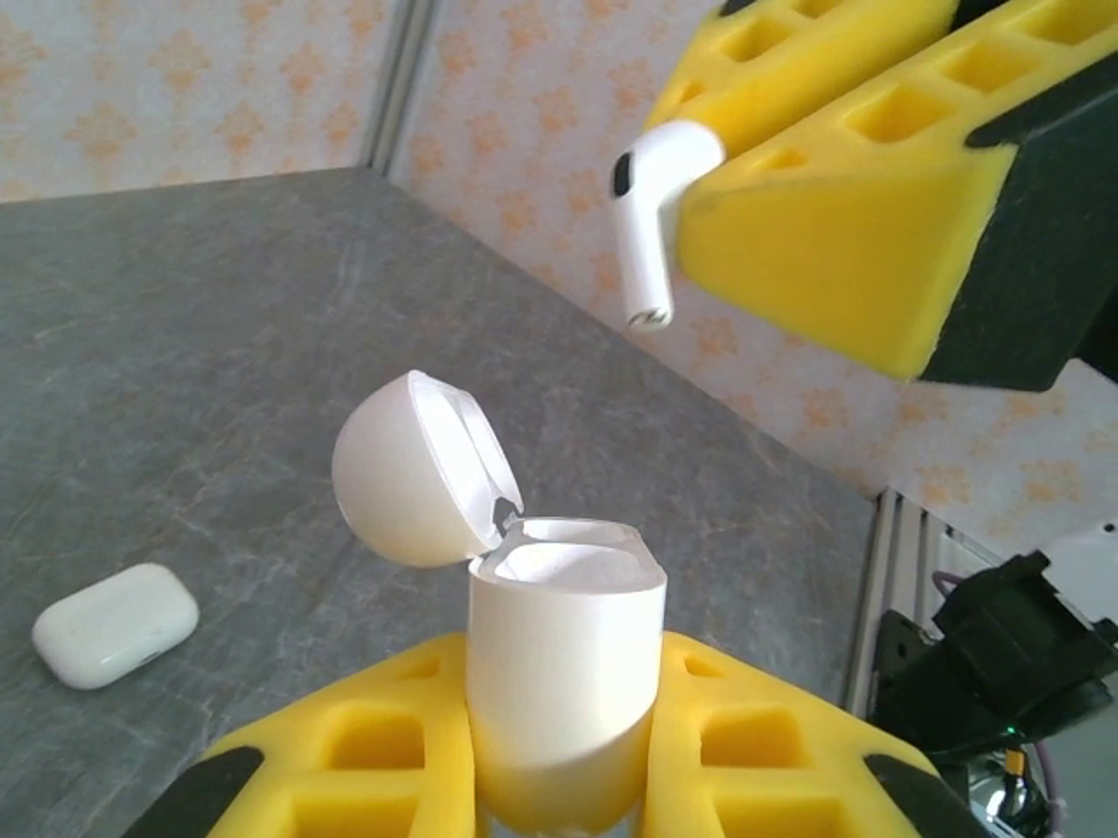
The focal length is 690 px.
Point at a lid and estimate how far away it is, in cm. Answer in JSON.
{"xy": [425, 484], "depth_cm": 6.6}
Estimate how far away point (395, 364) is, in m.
0.56
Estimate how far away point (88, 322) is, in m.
0.46
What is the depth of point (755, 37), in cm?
11.4
